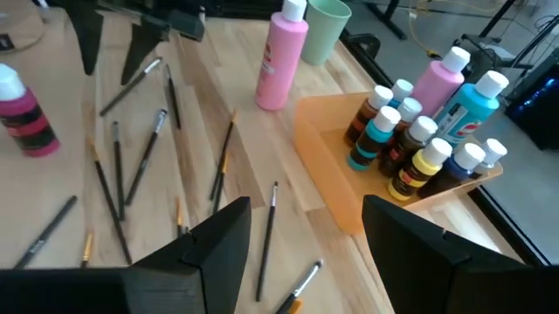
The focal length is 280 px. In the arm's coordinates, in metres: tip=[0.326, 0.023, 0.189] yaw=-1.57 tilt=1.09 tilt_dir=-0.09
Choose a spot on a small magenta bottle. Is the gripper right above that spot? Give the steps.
Small magenta bottle: at (24, 120)
Going straight down, the gripper lands: below the image
Offset right in the image ≈ -0.243 m
Offset up in the image ≈ 0.146 m
Image right, in the arm's axes = (cos(yaw), sin(yaw)) = (cos(-1.57), sin(-1.57)) = (0.001, -1.000)
Image up, in the arm's axes = (-sin(yaw), cos(yaw)) = (1.000, 0.001)
Move = offset right × image right + offset up × image up = -0.243 × (0.001, -1.000) + 0.146 × (1.000, 0.001) = (0.146, 0.243) m
Target = tip + move = (0.326, 0.023) + (0.146, 0.243) = (0.472, 0.266) m
Length of the move = √(0.146² + 0.243²) = 0.283 m
Lined up (within 0.02 m)? 0.283 ≥ 0.02, so no
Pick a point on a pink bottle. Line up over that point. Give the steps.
Pink bottle: at (288, 25)
Going straight down, the gripper lands: below the image
Offset right in the image ≈ 0.004 m
Offset up in the image ≈ 0.295 m
Image right, in the arm's axes = (cos(yaw), sin(yaw)) = (cos(-1.57), sin(-1.57)) = (0.001, -1.000)
Image up, in the arm's axes = (-sin(yaw), cos(yaw)) = (1.000, 0.001)
Move = offset right × image right + offset up × image up = 0.004 × (0.001, -1.000) + 0.295 × (1.000, 0.001) = (0.295, -0.004) m
Target = tip + move = (0.326, 0.023) + (0.295, -0.004) = (0.621, 0.019) m
Length of the move = √(0.295² + (-0.004)²) = 0.295 m
Lined up before the move (within 0.02 m)? 0.295 ≥ 0.02, so no
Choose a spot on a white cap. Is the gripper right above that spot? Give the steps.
White cap: at (492, 83)
Going straight down, the gripper lands: below the image
Offset right in the image ≈ 0.250 m
Offset up in the image ≈ 0.230 m
Image right, in the arm's axes = (cos(yaw), sin(yaw)) = (cos(-1.57), sin(-1.57)) = (0.001, -1.000)
Image up, in the arm's axes = (-sin(yaw), cos(yaw)) = (1.000, 0.001)
Move = offset right × image right + offset up × image up = 0.250 × (0.001, -1.000) + 0.230 × (1.000, 0.001) = (0.230, -0.250) m
Target = tip + move = (0.326, 0.023) + (0.230, -0.250) = (0.556, -0.227) m
Length of the move = √(0.230² + (-0.250)²) = 0.340 m
Lined up (within 0.02 m)? 0.340 ≥ 0.02, so no
